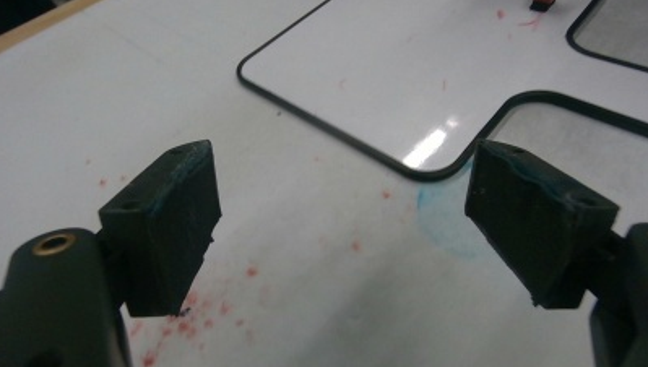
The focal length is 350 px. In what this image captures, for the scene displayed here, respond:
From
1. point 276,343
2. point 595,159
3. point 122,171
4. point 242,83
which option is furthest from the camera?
point 242,83

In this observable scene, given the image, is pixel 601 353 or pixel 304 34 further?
pixel 304 34

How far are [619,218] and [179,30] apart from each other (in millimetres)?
310

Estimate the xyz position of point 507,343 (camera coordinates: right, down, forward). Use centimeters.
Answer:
(6.4, 5.6, 12.1)

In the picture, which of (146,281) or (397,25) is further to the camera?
(397,25)

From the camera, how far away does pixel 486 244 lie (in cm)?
14.3

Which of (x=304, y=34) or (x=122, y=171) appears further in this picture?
(x=304, y=34)

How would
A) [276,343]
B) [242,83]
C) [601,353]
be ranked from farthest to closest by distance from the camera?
[242,83] → [276,343] → [601,353]

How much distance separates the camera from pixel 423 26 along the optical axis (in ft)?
0.755

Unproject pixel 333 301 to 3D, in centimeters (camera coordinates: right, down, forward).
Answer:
(0.4, 4.7, 13.9)

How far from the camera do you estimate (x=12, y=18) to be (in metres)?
1.259

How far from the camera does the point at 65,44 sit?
303 millimetres

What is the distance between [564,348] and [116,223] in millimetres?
140

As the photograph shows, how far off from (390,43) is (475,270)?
0.153 meters

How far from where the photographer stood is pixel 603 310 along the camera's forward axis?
2.74 inches

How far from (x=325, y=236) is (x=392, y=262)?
3.1 cm

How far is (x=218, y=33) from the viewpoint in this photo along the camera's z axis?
10.74 inches

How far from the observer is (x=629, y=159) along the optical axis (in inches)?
6.06

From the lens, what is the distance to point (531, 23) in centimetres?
21.4

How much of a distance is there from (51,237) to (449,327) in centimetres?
12.2

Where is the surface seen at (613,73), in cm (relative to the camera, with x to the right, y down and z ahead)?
(14.9, -5.6, 18.0)

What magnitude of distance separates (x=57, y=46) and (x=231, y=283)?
29.2 cm

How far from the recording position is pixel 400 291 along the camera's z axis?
137 millimetres
